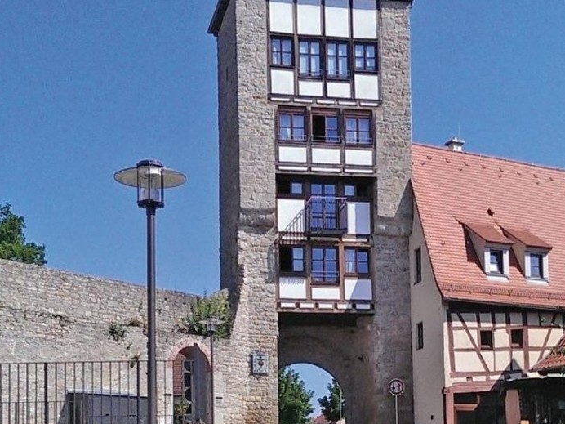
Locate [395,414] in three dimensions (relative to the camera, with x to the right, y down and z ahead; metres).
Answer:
(2.92, 5.23, 30.74)

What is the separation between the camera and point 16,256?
4451 cm

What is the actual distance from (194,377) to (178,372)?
14029 mm

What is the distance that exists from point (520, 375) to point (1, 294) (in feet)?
42.1

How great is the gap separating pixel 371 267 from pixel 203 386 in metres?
15.9

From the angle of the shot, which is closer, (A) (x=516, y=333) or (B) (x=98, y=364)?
(B) (x=98, y=364)

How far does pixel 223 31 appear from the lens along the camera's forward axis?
3360cm

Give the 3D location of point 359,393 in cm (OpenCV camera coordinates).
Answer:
(210, 494, 3240)

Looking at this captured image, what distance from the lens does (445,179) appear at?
3270cm

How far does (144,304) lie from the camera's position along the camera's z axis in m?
28.0

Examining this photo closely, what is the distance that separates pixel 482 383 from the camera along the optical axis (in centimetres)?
2892

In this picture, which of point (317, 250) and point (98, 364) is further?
point (317, 250)

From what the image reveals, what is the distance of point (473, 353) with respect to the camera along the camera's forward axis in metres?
29.3

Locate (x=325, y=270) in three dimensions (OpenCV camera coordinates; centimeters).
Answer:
(110, 151, 3064)

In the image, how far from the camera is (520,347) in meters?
30.0

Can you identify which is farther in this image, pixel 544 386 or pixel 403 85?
pixel 403 85

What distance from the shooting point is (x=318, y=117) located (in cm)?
3087

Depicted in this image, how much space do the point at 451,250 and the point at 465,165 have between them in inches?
167

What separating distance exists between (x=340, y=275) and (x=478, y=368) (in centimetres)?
422

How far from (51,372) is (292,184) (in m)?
9.31

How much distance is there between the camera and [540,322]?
30.4 metres
